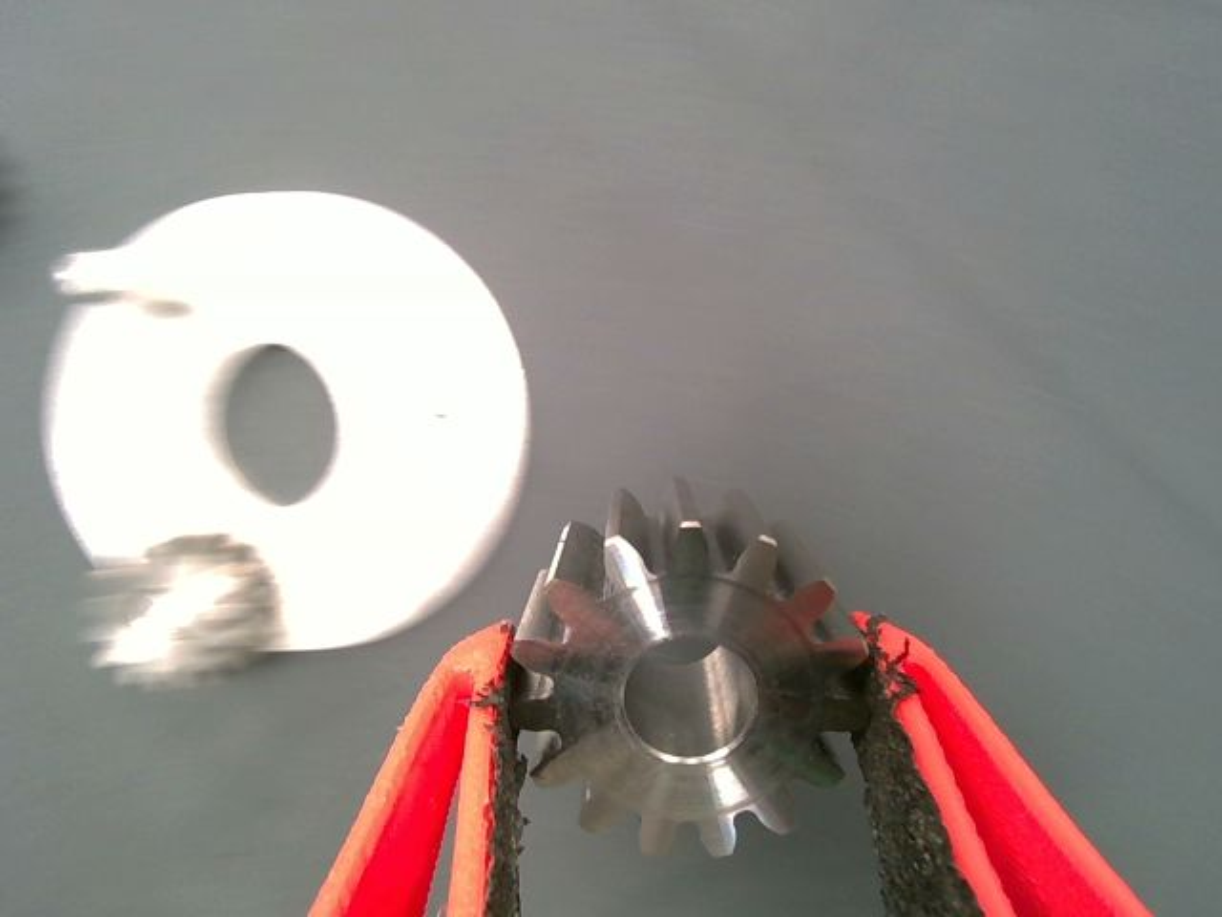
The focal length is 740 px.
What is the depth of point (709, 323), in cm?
21.0
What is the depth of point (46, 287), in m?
0.222
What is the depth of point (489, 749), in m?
0.073
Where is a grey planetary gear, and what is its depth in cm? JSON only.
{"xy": [676, 673], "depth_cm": 8.7}
